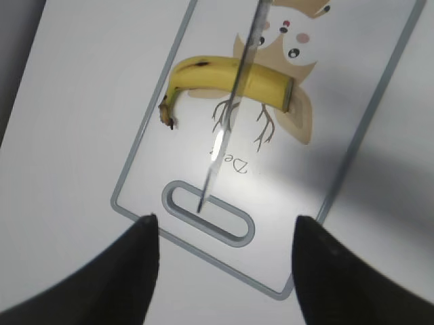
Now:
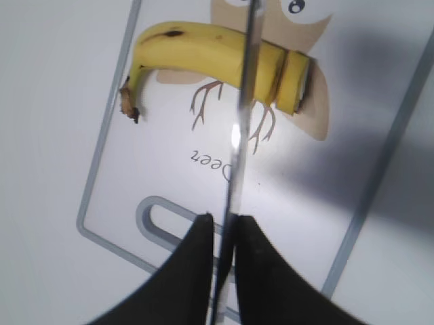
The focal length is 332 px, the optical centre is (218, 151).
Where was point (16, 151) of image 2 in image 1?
[62, 140]
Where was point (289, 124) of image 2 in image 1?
[284, 131]
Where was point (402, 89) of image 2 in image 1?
[360, 113]
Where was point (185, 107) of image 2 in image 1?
[208, 116]
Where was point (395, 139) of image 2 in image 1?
[354, 147]
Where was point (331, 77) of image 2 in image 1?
[315, 102]
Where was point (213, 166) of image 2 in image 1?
[226, 160]
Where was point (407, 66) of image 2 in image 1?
[364, 99]
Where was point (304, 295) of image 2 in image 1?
on the gripper
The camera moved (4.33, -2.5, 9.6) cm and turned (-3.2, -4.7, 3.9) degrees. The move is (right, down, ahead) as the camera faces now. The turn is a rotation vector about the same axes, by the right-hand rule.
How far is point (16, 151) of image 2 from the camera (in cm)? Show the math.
In image 1: (62, 140)
Lens distortion: small
With the camera's turn undone = (62, 140) rotated by (3.2, 4.7, -3.9) degrees = (93, 131)
Disparity in x = 93 − 16 = 77 px
Pixels from centre = 93 − 218 = -125 px
Depth = (focal length × move right − pixels from centre × move ahead) / disparity = (332 × 4.33 − (-125) × 9.6) / 77 = (1437.56 − (-1200)) / 77 = 2637.56 / 77 = 34.3 cm
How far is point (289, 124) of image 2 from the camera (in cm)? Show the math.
In image 1: (284, 131)
Lens distortion: small
With the camera's turn undone = (284, 131) rotated by (3.2, 4.7, -3.9) degrees = (311, 106)
Disparity in x = 311 − 289 = 22 px
Pixels from centre = 311 − 218 = 93 px
Depth = (focal length × move right − pixels from centre × move ahead) / disparity = (332 × 4.33 − 93 × 9.6) / 22 = (1437.56 − 892.8) / 22 = 544.76 / 22 = 24.8 cm
